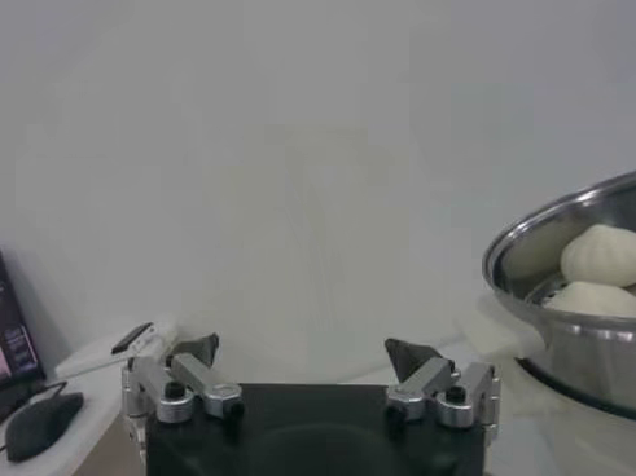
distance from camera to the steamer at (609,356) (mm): 274
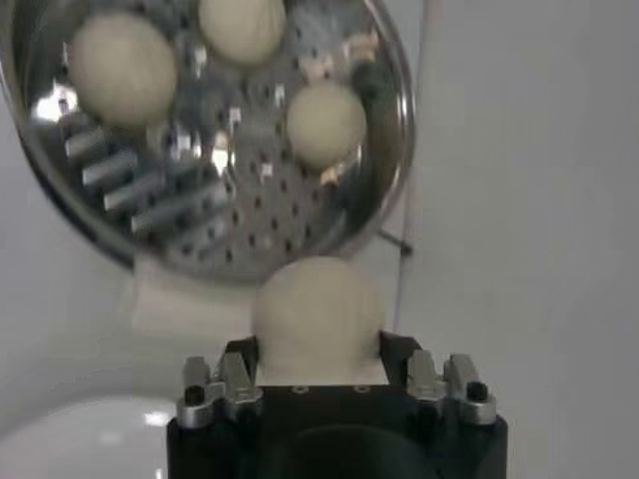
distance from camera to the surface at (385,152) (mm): 384
